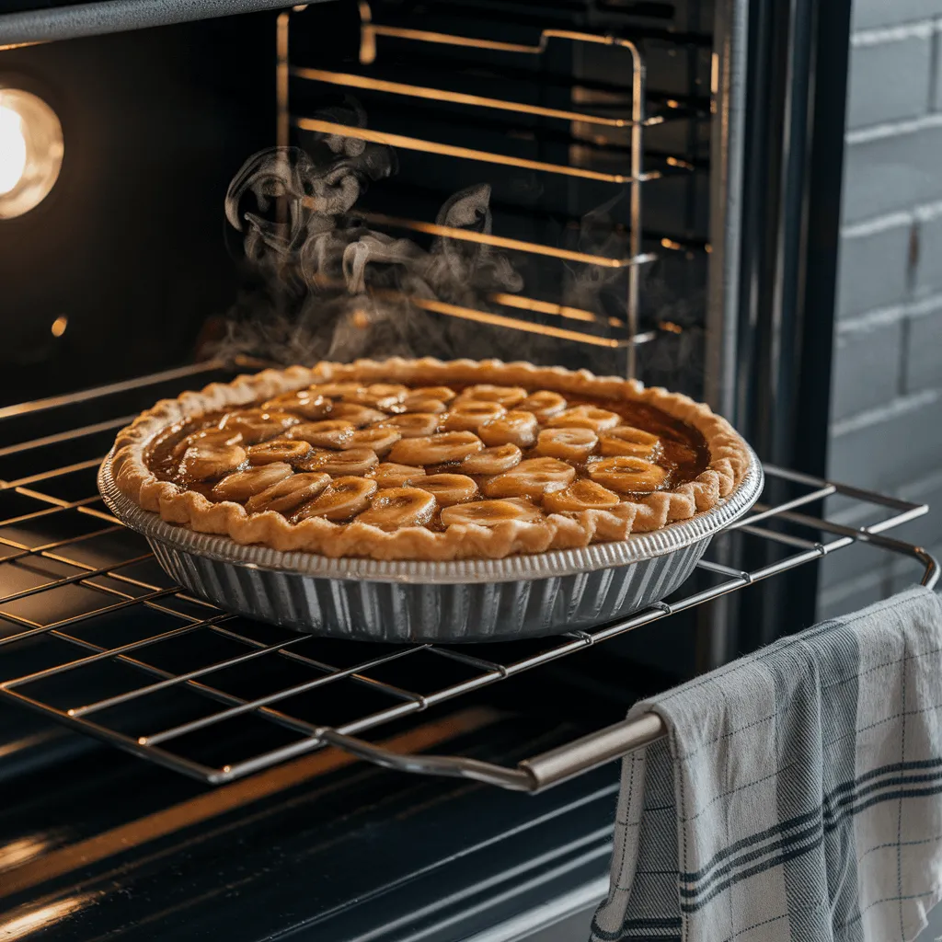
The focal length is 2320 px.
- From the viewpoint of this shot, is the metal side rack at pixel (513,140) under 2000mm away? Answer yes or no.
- Yes
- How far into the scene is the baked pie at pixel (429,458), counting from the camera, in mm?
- 928mm
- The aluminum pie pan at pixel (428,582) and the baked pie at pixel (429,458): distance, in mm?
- 116mm
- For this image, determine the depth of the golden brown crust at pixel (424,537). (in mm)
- 828mm
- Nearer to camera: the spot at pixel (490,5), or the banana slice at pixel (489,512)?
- The banana slice at pixel (489,512)
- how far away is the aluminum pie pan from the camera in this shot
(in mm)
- 821mm
